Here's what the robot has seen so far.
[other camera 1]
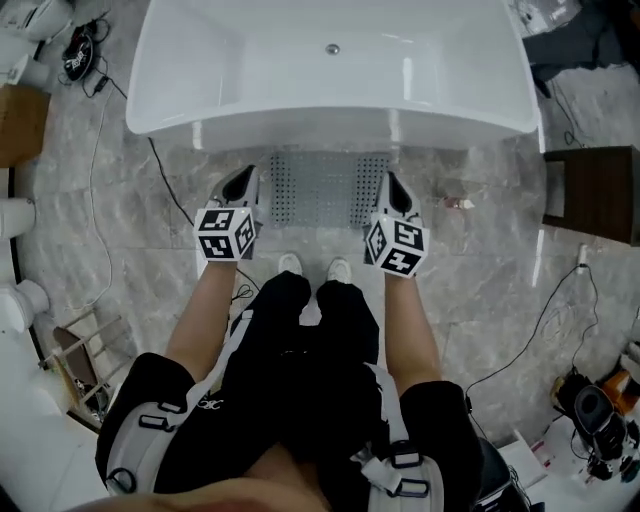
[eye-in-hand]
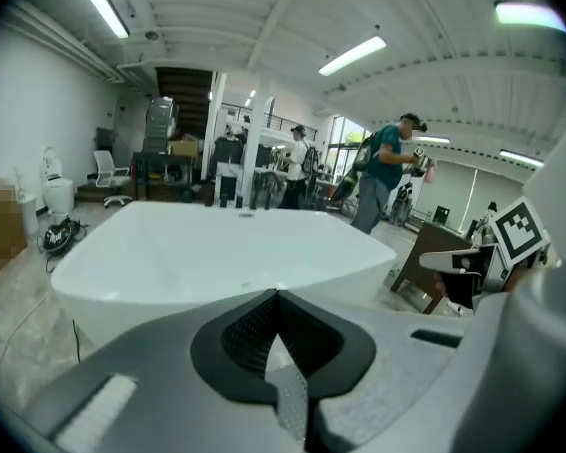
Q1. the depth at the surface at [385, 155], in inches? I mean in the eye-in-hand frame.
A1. 41.6 inches

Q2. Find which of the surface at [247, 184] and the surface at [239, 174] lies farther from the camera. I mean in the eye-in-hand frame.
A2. the surface at [247, 184]

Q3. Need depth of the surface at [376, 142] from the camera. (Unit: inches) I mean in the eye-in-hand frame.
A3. 45.7 inches

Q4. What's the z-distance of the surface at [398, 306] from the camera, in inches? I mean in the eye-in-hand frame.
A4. 44.7 inches

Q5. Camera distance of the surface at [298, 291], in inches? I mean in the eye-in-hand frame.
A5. 17.4 inches

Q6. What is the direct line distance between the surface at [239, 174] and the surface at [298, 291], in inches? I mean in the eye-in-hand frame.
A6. 99.6 inches

